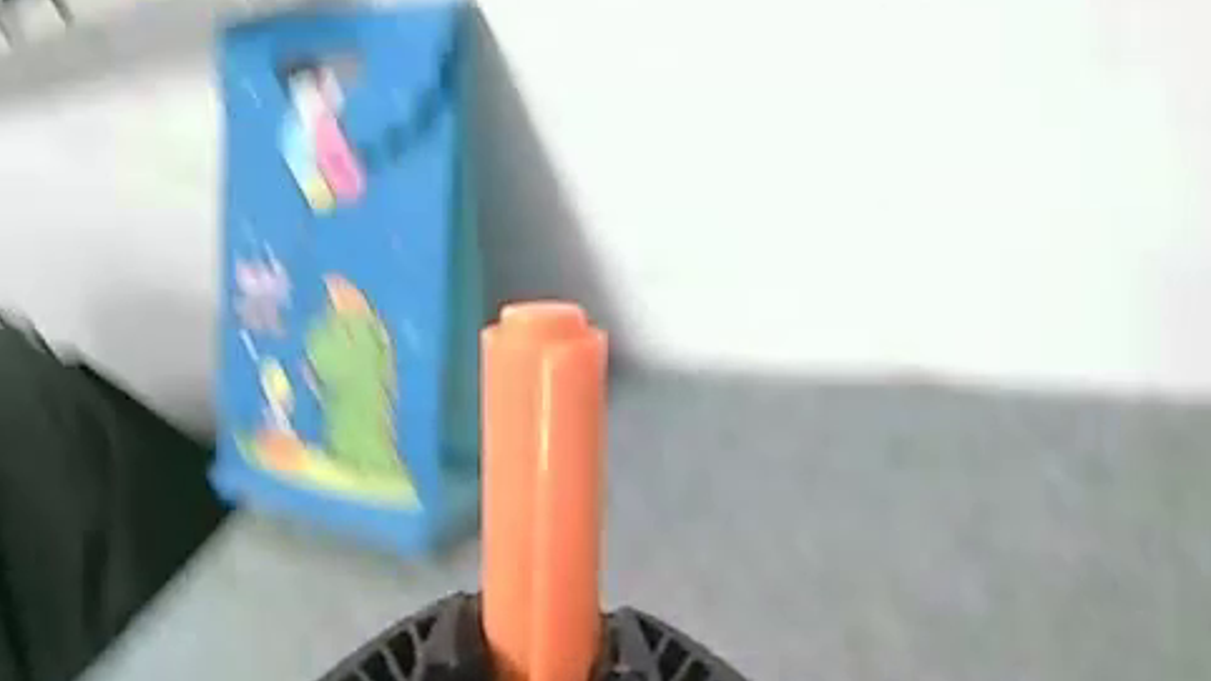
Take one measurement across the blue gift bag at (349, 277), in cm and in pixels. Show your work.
Physical span ≈ 26.9 cm
Opposite edges: (345, 530), (354, 10)
Span in pixels = √((354 − 345)² + (530 − 10)²) = 520 px
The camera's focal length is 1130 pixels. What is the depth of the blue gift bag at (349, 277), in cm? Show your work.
Distance = focal length × physical span ÷ span in pixels = 1130 × 26.9 ÷ 520 = 58.5 cm
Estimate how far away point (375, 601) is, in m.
0.59
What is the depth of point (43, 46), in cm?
72.2
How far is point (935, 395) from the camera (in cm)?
53.3
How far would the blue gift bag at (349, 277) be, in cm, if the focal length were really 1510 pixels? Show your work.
Distance = focal length × physical span ÷ span in pixels = 1510 × 26.9 ÷ 520 = 78.1 cm
